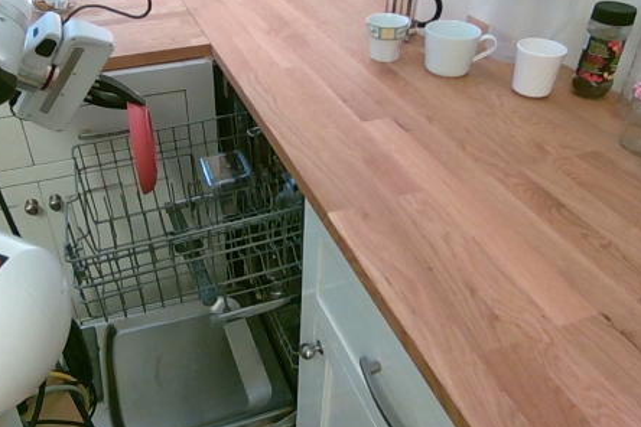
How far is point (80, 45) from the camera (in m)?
0.852
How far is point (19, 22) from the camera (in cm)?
73.8
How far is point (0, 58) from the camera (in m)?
0.691
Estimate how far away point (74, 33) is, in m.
0.836
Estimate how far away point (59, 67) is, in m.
0.872
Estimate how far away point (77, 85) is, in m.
0.903
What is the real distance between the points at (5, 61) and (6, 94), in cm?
4.3
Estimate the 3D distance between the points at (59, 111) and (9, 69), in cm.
22.3
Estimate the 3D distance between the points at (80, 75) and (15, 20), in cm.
17.0
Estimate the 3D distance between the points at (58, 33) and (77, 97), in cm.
13.0
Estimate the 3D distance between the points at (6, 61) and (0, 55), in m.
0.010
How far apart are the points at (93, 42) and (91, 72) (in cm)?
6.0
